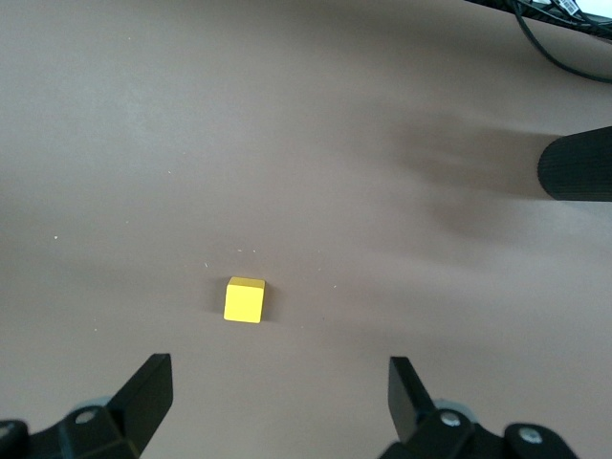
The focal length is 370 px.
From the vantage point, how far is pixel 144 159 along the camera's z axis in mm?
531

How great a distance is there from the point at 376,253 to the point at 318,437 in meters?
0.305

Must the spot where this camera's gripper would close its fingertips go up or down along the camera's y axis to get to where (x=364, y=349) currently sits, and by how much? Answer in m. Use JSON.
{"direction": "down", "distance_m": 0.122}

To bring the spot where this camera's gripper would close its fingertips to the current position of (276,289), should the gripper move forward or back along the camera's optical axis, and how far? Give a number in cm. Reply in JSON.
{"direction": "forward", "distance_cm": 39.1}

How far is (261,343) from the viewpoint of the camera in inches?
22.14

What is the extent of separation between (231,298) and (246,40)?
36.1 cm

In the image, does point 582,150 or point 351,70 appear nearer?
point 582,150

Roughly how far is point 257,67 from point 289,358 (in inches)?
16.98

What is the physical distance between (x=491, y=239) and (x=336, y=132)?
0.285 metres

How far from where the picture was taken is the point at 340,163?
540mm

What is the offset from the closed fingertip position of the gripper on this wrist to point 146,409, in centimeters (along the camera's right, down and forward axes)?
(-4.5, 0.2, -3.7)

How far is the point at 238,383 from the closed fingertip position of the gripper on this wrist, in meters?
0.451

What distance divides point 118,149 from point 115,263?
166 mm

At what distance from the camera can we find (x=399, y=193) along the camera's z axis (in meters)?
0.547

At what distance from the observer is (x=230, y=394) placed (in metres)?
0.569

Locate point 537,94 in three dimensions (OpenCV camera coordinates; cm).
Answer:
(33.8, -20.1, 53.9)

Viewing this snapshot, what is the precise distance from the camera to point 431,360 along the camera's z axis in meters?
0.573

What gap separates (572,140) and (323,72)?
348mm

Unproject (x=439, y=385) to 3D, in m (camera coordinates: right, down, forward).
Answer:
(0.206, 0.243, 0.577)

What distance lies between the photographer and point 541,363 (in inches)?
22.81

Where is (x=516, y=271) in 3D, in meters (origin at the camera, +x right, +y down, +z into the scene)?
(0.320, 0.062, 0.564)

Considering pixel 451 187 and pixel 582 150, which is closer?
pixel 582 150

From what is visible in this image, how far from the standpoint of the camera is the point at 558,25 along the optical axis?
1.762ft

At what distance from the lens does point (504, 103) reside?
53.9 centimetres
